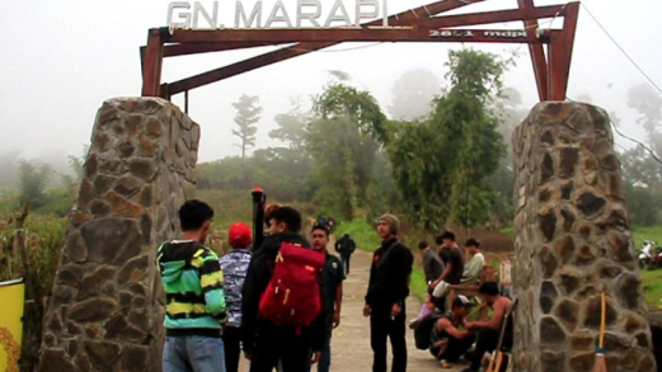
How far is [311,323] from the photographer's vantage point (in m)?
4.50

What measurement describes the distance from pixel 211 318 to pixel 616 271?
3.67 m

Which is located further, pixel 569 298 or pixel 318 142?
pixel 318 142

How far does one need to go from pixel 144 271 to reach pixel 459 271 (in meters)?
4.61

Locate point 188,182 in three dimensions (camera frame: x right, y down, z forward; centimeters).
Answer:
(-162, -4, 821)

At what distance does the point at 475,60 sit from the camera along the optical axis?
24027 mm

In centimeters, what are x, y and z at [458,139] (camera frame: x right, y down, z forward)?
(451, -167, 2525)

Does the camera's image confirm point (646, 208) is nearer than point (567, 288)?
No

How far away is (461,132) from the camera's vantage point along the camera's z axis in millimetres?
25125

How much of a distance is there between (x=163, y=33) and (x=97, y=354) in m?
3.22

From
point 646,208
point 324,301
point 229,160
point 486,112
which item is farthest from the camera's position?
point 229,160

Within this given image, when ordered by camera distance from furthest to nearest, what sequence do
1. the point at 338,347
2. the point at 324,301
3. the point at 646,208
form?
the point at 646,208 → the point at 338,347 → the point at 324,301

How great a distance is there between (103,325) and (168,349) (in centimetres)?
263

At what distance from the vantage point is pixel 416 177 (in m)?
25.2

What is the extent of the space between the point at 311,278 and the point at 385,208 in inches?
1405

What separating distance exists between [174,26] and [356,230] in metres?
31.2

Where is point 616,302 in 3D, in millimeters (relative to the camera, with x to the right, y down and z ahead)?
(2448, 1000, 6025)

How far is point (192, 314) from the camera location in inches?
169

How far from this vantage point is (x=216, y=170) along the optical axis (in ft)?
217

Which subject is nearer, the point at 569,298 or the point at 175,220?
the point at 569,298

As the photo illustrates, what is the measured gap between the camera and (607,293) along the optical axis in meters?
6.05

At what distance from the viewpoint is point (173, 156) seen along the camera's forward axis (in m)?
7.50

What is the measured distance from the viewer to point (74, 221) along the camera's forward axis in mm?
6984
